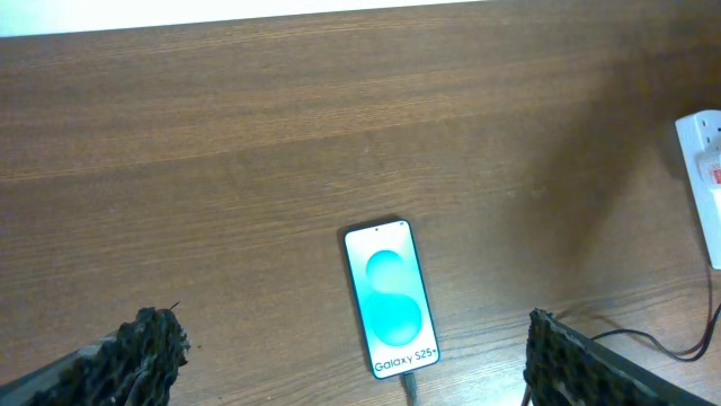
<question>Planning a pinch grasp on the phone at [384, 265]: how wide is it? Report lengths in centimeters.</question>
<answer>About 7.4 centimeters</answer>
